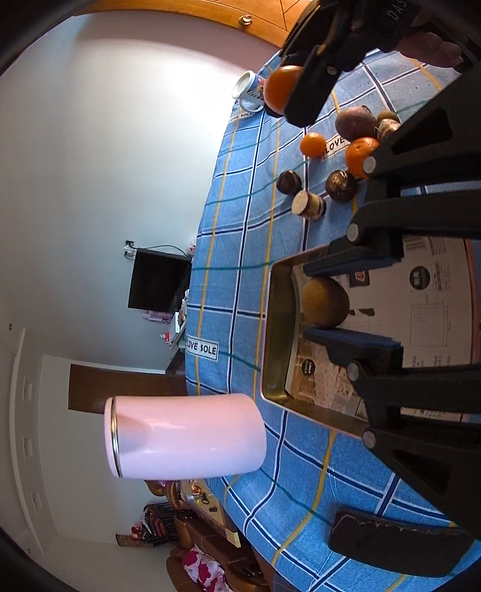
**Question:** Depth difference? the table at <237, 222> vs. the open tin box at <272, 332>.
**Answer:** approx. 0.180 meters

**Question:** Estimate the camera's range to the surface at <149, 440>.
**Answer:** approx. 0.209 meters

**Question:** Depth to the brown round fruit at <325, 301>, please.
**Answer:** approx. 0.104 meters

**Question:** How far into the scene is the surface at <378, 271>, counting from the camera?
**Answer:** approx. 0.179 meters

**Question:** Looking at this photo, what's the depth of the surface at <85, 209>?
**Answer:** approx. 1.209 meters

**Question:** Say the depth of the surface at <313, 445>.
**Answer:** approx. 0.202 meters

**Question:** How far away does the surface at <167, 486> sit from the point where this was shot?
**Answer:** approx. 2.205 meters

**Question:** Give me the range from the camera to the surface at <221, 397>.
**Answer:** approx. 0.329 meters

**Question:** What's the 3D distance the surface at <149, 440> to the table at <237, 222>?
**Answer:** approx. 0.396 meters

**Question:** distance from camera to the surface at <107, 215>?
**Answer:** approx. 1.316 meters

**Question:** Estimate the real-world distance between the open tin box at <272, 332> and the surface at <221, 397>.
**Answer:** approx. 0.159 meters

